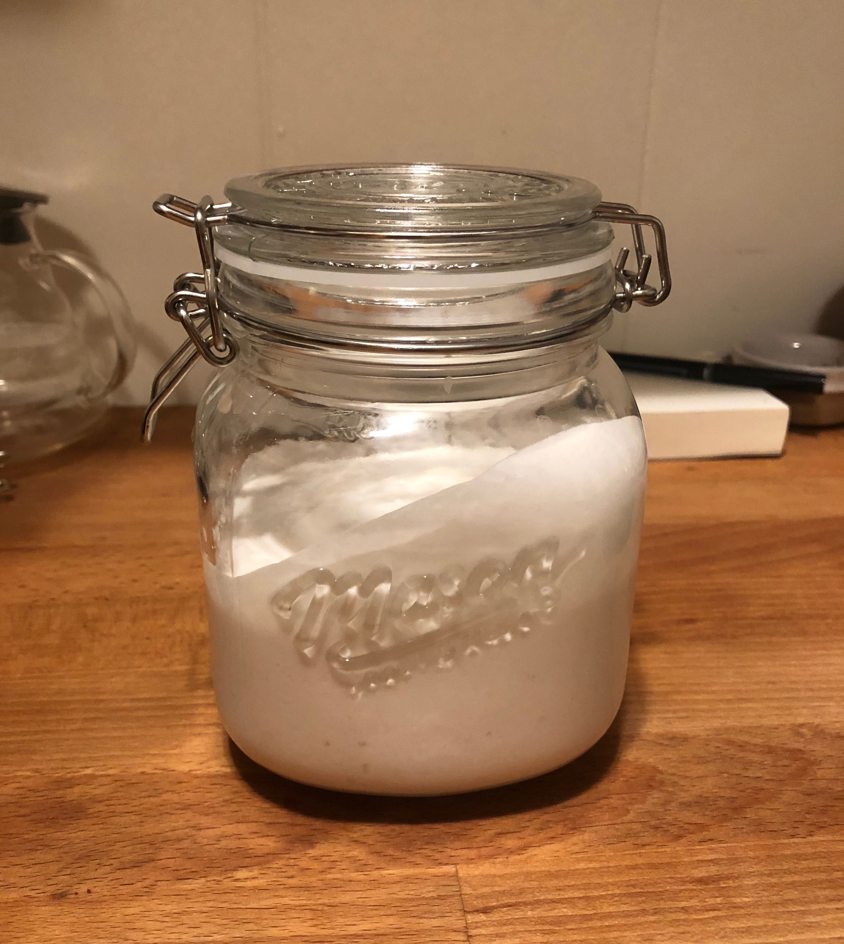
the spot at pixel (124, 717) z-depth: 15.3 inches
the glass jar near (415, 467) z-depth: 13.0 inches
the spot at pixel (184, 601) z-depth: 17.9 inches
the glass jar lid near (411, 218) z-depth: 12.6 inches
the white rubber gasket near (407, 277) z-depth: 12.5 inches
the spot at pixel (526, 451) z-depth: 13.0 inches
